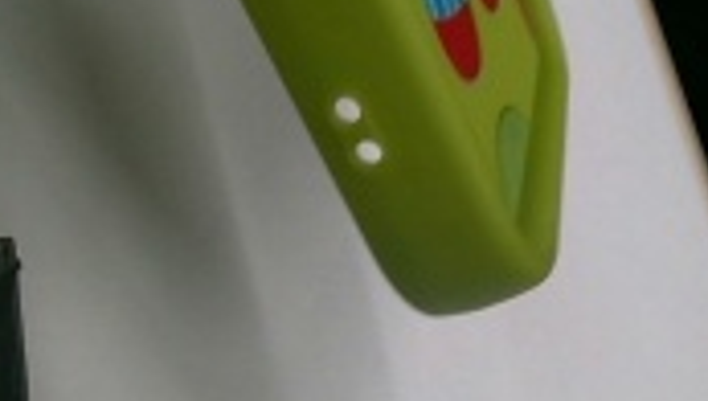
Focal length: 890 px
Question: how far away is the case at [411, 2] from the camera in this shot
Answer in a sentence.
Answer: In camera coordinates, the case at [411, 2] has a depth of 8.4 centimetres.

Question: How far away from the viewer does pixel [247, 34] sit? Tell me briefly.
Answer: The camera's distance to pixel [247, 34] comes out to 18.2 centimetres.

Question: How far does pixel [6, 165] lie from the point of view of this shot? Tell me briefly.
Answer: Measured from the camera, pixel [6, 165] is 13.0 centimetres away.

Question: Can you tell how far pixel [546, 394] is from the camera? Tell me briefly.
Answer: The photo places pixel [546, 394] at a depth of 23.5 centimetres.

